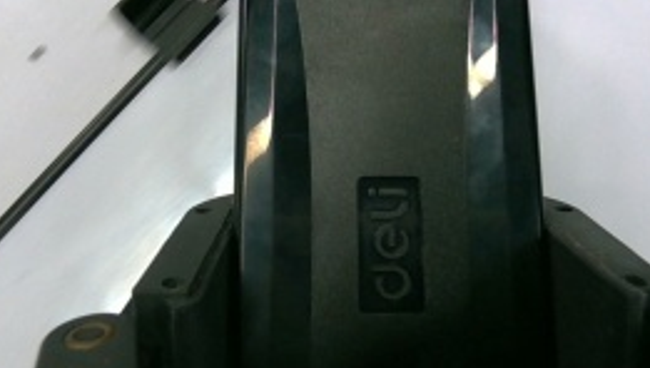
<question>What depth would a depth sensor at the camera report for the black stapler at pixel <379, 182>?</question>
<answer>80 mm</answer>
<question>Find the depth of the surface at <626, 349>.</question>
<answer>61 mm</answer>
<question>Looking at this photo, what's the depth of the surface at <412, 190>?</question>
<answer>80 mm</answer>
<question>How far off is the surface at <275, 312> from whoever took this picture?</question>
<answer>77 mm</answer>
